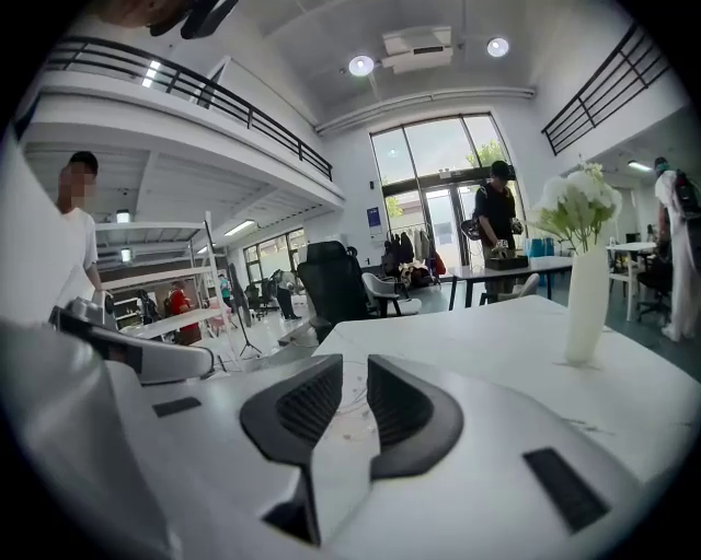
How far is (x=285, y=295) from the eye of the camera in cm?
366.8

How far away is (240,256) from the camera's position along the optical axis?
572.2 centimetres

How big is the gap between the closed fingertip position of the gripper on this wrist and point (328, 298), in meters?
1.19

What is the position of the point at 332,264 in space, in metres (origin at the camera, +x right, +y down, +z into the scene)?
(-0.173, -0.111, 1.334)

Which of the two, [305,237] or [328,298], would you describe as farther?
[305,237]

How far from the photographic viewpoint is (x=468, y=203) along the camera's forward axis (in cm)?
330.6

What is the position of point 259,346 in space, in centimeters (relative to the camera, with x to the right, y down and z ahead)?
(-171.7, 124.5, 264.3)

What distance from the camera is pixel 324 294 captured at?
4.148 ft

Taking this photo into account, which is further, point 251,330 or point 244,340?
point 251,330

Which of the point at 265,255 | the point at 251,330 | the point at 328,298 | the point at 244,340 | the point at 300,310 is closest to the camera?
the point at 328,298

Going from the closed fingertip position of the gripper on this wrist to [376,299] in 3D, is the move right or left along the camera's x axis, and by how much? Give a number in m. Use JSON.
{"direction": "right", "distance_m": 0.191}

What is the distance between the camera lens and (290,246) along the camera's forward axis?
5156mm

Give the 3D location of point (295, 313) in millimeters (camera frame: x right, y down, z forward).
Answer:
(-1624, 992, 4398)

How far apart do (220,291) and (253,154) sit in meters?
1.75

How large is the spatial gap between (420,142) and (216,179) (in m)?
4.58

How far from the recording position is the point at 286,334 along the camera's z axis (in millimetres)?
3044

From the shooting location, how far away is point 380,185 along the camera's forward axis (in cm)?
380.7

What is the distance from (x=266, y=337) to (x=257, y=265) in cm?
355.9

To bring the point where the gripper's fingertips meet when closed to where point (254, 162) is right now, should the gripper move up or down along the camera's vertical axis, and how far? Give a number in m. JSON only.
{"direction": "up", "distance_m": 1.536}

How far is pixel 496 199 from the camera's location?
128.1 centimetres

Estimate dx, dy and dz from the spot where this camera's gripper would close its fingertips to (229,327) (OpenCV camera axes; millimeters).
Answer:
(-1235, 447, 1287)

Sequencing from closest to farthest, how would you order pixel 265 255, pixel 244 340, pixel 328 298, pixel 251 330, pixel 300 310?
pixel 328 298 < pixel 244 340 < pixel 251 330 < pixel 300 310 < pixel 265 255

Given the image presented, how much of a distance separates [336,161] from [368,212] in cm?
182.9

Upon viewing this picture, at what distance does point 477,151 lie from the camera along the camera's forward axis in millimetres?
2896

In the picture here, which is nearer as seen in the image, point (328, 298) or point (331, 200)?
point (328, 298)

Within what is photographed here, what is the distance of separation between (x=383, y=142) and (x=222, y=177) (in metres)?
3.95

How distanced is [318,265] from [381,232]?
9.891 feet
